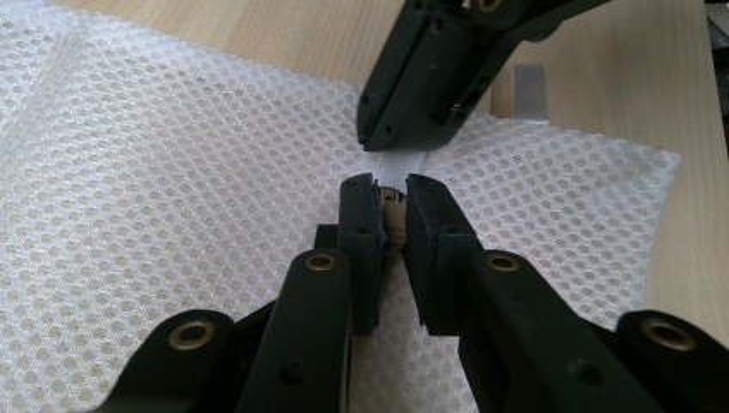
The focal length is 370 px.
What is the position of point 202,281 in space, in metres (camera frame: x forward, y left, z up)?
(0.103, 0.045, -0.021)

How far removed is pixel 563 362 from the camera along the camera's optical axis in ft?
0.140

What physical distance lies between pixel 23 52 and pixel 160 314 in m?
0.100

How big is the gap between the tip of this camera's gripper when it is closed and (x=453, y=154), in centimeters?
3.0

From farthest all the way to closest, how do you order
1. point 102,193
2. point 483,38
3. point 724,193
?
point 724,193 > point 102,193 > point 483,38

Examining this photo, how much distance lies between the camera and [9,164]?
0.109 meters

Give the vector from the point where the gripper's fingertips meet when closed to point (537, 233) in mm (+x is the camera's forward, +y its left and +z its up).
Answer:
(3, -43, -6)

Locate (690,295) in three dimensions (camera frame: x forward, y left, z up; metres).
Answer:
(0.116, -0.102, -0.028)

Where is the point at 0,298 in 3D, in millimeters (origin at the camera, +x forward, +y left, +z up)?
(95, 93, -24)

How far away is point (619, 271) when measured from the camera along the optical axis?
0.368 ft

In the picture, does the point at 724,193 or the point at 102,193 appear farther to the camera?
the point at 724,193

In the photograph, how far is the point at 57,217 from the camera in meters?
0.105

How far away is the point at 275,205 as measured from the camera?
0.114 meters

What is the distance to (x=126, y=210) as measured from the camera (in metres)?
0.108

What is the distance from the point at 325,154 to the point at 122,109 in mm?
66

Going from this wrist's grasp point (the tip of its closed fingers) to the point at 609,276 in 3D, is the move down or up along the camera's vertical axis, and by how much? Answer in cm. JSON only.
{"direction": "down", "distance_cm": 1.9}

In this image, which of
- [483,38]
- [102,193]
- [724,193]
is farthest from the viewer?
[724,193]

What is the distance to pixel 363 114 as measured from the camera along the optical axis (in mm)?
104

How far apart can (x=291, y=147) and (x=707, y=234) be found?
14.1cm

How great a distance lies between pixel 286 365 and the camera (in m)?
0.044

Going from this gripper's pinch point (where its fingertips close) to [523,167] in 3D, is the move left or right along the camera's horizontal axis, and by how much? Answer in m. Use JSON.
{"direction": "right", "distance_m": 0.041}

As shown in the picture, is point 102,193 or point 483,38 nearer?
point 483,38

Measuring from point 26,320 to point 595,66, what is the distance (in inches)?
8.02

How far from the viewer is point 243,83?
0.412 feet

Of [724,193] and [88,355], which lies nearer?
[88,355]

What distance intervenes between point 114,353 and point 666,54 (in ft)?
0.725

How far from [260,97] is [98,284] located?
2.90 inches
